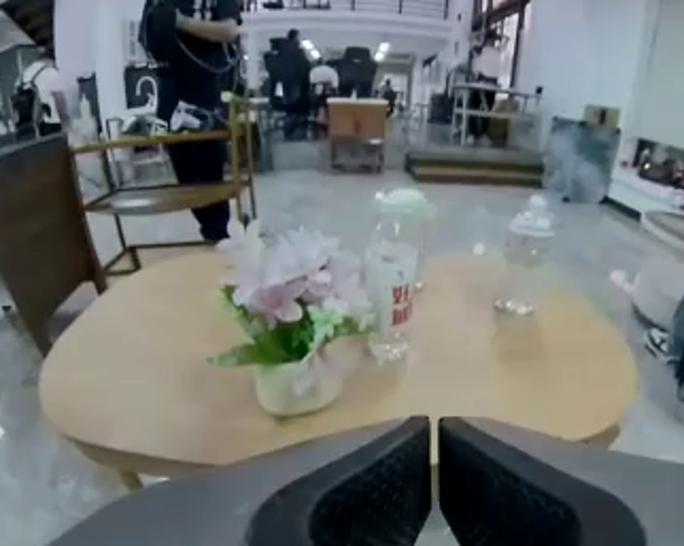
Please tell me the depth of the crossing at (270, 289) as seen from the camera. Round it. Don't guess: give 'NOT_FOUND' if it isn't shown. NOT_FOUND
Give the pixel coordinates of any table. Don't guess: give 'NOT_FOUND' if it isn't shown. (164, 381)
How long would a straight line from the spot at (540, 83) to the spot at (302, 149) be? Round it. ~3.1 metres
